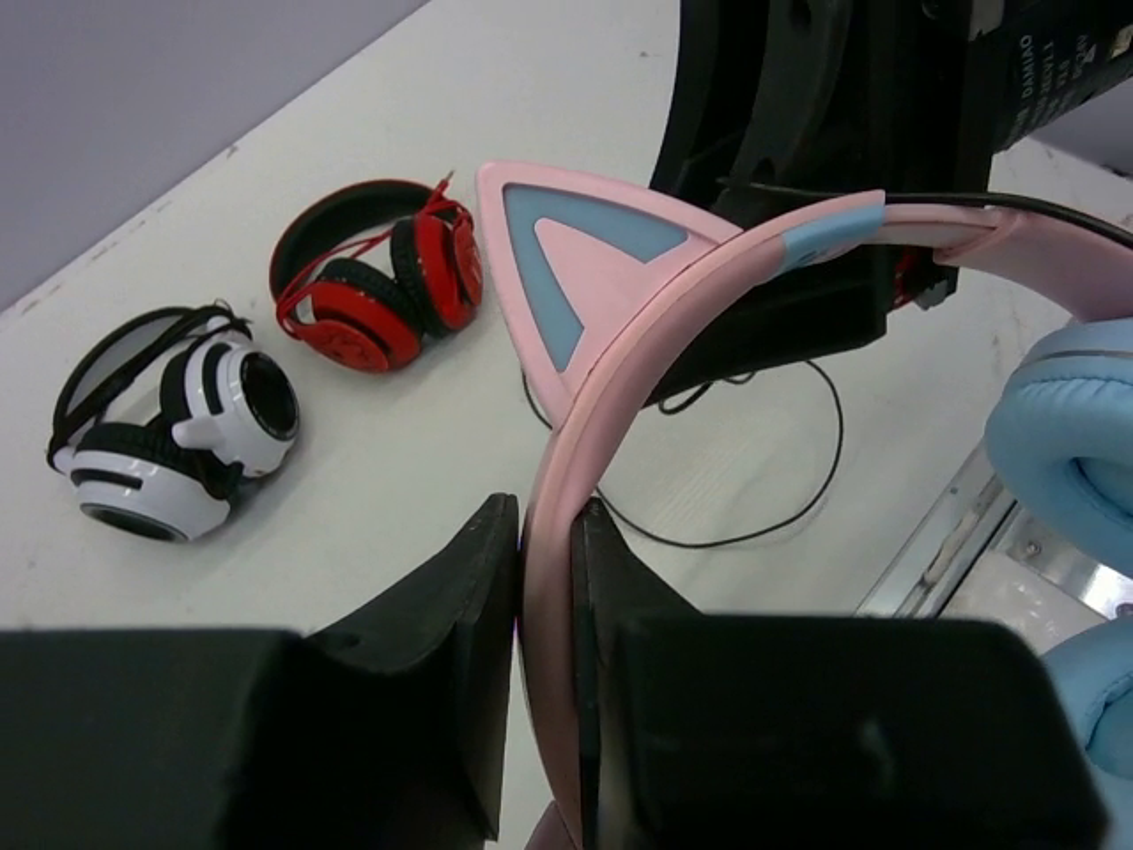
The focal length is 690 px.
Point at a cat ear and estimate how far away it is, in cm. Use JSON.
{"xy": [569, 262], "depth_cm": 12.8}
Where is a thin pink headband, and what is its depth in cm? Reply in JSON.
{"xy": [563, 445], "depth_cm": 12.6}
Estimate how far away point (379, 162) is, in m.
0.639
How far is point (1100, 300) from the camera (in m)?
0.157
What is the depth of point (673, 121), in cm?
18.2
